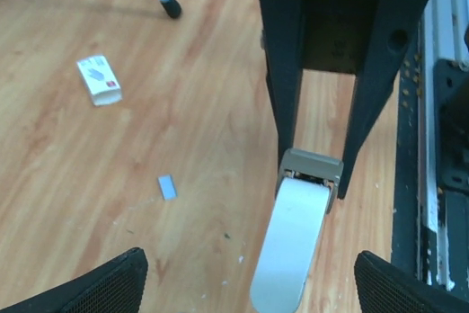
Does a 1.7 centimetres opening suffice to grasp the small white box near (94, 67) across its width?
no
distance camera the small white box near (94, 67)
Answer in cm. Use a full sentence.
The small white box near (94, 67) lies at roughly 41.7 centimetres from the camera.
